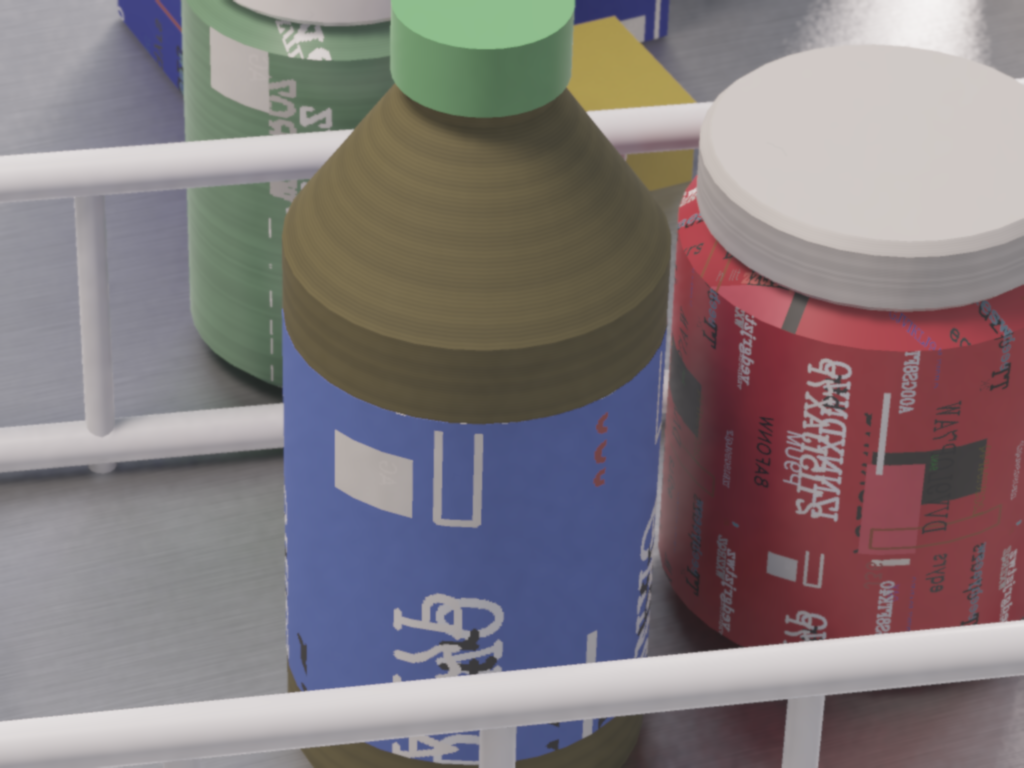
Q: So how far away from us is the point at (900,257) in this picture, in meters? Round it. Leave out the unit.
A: 0.67
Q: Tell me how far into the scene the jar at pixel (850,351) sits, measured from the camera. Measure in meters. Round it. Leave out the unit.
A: 0.68
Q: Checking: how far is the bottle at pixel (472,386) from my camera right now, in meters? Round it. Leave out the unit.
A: 0.63
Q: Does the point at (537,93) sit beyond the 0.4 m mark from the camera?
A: yes
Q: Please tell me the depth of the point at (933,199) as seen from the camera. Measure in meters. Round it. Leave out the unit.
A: 0.68
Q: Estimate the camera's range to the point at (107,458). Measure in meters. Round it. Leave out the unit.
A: 0.77
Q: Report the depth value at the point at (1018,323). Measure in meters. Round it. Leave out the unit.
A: 0.68
